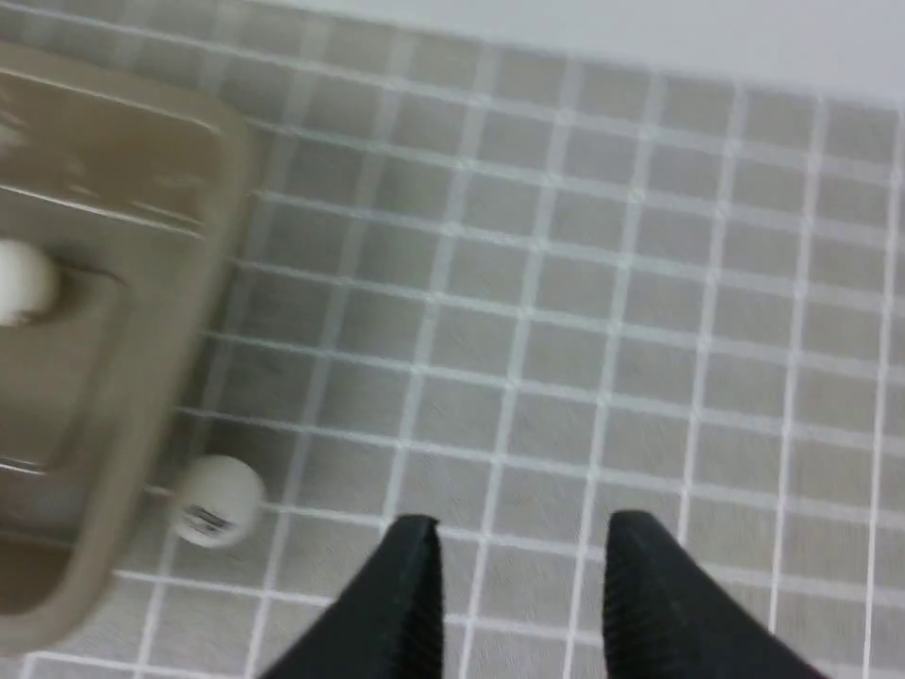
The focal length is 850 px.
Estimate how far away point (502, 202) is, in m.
0.457
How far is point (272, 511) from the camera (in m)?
0.408
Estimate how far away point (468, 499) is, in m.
0.417
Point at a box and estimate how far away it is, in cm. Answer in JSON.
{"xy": [156, 377], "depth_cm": 32.8}
